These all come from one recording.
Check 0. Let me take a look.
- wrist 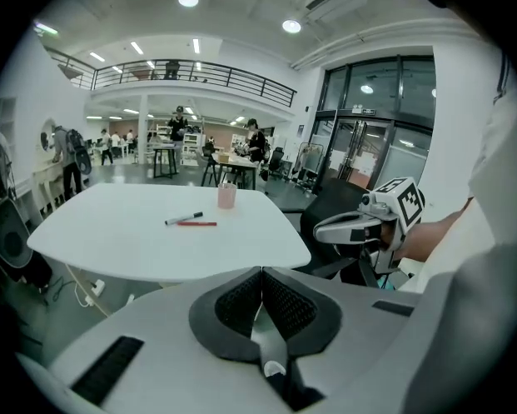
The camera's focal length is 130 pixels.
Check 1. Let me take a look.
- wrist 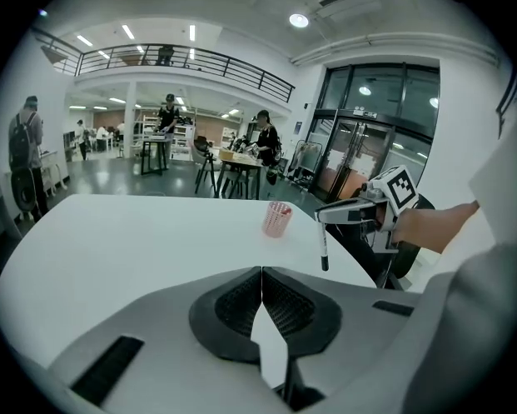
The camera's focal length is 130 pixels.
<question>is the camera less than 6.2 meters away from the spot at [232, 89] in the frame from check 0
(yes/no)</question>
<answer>Yes.</answer>
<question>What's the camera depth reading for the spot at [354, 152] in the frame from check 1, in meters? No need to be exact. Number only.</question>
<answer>2.7</answer>
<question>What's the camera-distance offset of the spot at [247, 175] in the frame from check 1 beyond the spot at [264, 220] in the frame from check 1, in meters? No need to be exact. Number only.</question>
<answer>1.4</answer>
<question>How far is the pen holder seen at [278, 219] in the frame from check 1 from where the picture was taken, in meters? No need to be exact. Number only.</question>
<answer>0.4</answer>
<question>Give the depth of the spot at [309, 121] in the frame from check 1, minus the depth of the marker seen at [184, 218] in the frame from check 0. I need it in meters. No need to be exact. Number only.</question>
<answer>3.2</answer>
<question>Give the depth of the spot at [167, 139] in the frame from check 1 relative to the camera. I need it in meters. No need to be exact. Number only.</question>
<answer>2.3</answer>
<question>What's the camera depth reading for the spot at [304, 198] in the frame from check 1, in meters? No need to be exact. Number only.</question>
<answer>3.4</answer>
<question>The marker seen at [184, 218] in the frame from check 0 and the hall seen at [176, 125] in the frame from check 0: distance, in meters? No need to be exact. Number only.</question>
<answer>3.6</answer>
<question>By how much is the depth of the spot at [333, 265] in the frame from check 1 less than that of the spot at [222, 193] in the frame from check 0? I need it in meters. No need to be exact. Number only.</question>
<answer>0.2</answer>
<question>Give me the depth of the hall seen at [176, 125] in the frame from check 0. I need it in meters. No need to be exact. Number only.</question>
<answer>2.6</answer>
